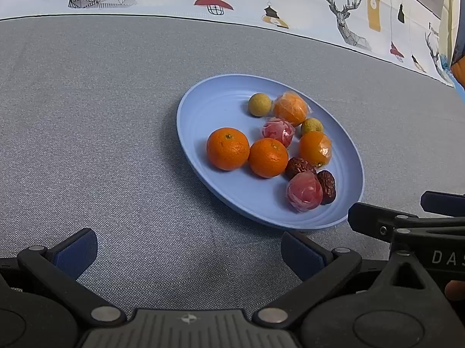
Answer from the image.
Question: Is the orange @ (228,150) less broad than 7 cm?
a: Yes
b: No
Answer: a

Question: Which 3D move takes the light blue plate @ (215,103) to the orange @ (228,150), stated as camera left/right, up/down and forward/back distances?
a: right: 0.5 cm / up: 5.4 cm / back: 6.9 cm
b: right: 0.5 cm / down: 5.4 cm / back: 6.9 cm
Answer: b

